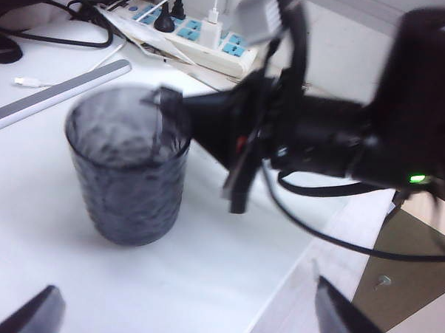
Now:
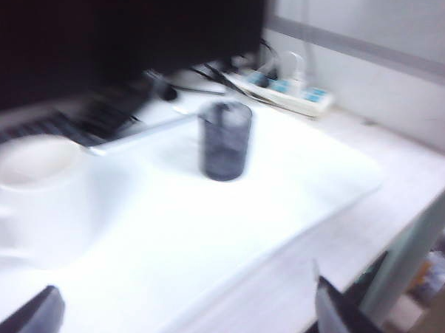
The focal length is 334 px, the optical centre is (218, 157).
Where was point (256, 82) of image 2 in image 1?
[154, 23]
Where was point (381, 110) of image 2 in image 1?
[318, 67]
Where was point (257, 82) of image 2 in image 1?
[155, 23]
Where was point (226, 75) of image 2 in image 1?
[106, 13]
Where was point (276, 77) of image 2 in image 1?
[183, 16]
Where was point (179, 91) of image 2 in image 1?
[25, 43]
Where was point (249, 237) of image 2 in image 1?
out of view
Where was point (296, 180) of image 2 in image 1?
hidden
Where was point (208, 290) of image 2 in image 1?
out of view
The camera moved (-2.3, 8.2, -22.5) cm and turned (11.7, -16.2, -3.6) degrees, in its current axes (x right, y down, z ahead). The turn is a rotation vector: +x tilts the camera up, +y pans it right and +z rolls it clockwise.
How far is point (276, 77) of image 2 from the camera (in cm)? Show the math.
Same point in image 1: (183, 16)
Lens distortion: small
Corrected for the turn = (183, 16) rotated by (-11.7, 16.2, 3.6) degrees = (284, 91)
Disparity in y = 91 - 77 = 14 px
Pixels from centre = 91 - 157 = -66 px
Depth = (focal length · move down - pixels from centre · move ahead) / disparity = (334 · 8.2 - (-66) · (-22.5)) / 14 = (2738.8 - 1485) / 14 = 1253.8 / 14 = 89.6 cm
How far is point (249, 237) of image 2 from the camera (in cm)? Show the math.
Same point in image 1: out of view, so can't triangulate
Depth ≈ 41.4 cm
